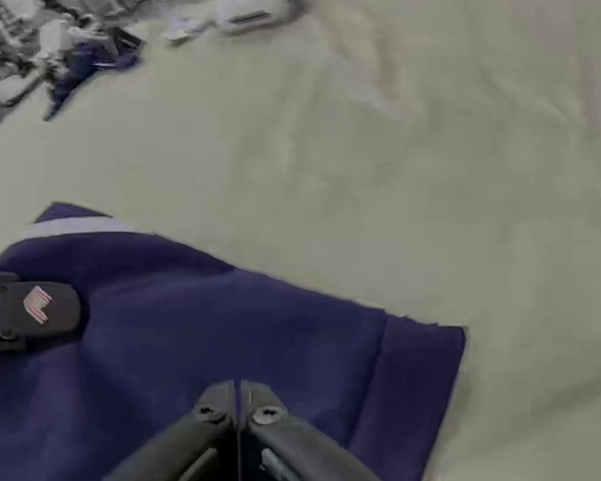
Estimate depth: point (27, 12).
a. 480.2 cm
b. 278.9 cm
b

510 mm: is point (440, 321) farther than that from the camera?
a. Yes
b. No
b

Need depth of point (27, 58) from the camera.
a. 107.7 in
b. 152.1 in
a

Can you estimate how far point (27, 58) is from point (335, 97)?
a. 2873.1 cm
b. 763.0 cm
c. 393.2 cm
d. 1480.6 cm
c

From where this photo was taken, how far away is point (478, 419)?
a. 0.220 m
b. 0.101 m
a

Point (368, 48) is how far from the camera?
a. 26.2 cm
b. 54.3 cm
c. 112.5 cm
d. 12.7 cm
b

